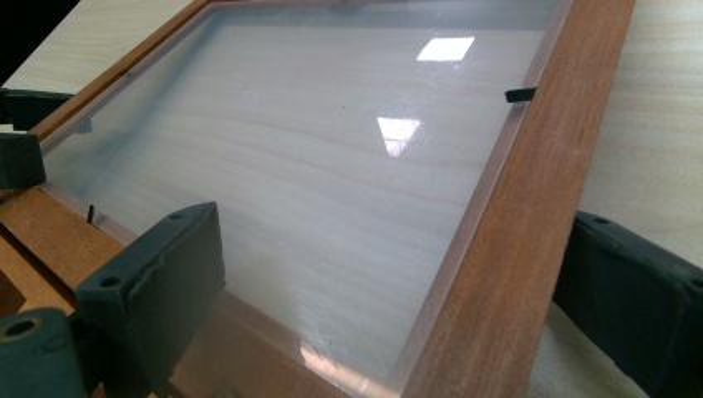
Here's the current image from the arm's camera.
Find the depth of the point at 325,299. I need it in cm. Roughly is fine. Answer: 13cm
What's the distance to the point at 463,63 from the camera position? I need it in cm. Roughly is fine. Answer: 16cm
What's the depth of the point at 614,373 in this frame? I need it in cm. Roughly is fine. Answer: 9cm
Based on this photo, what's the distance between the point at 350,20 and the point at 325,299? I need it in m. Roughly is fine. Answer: 0.16m
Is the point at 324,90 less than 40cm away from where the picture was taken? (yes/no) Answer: yes
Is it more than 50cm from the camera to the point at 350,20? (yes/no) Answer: no
